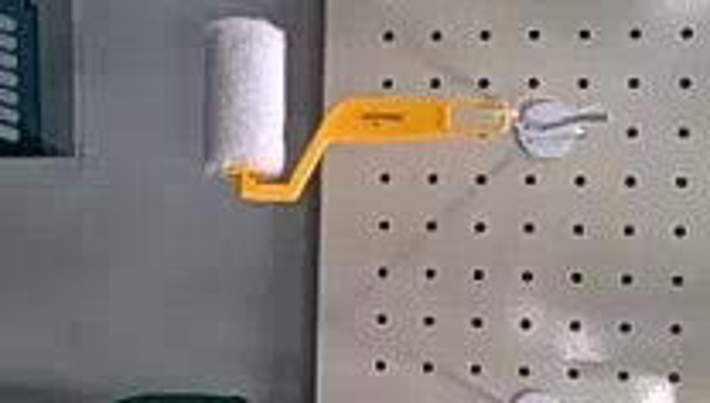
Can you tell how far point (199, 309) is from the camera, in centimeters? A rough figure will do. 49cm
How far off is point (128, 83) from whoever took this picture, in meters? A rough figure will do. 0.50m
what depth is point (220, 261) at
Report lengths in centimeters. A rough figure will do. 49cm
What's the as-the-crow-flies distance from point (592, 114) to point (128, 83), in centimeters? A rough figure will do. 30cm
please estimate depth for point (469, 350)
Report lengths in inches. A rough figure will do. 18in
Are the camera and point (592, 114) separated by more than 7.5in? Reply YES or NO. YES
